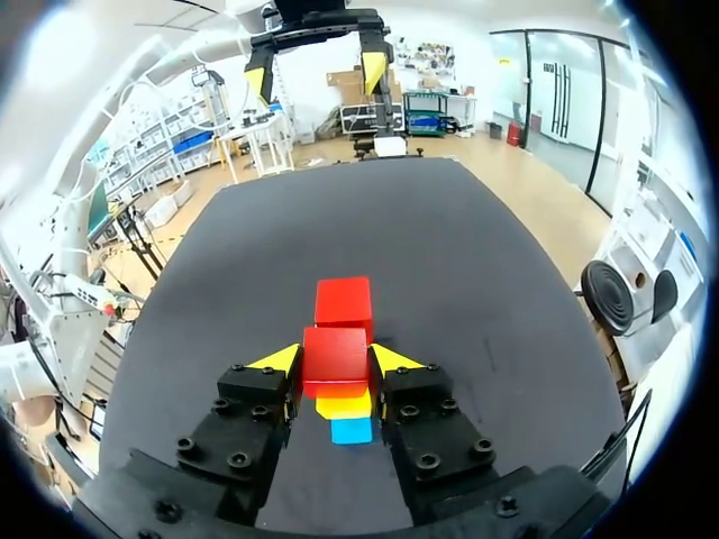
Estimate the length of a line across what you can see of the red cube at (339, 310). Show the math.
Physical span: about 3.0 cm
Edges: (316, 310), (371, 310)
Span in pixels = 371 - 316 = 55 px
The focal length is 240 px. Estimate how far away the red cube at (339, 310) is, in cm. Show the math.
Distance from the camera = focal length * physical span / span in pixels = 240 * 3.0 / 55 = 13.1 cm
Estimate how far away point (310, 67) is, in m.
2.910
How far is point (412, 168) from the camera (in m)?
0.528
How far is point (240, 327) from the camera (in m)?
0.260
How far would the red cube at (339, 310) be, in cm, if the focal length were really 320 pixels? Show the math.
Distance from the camera = focal length * physical span / span in pixels = 320 * 3.0 / 55 = 17.5 cm
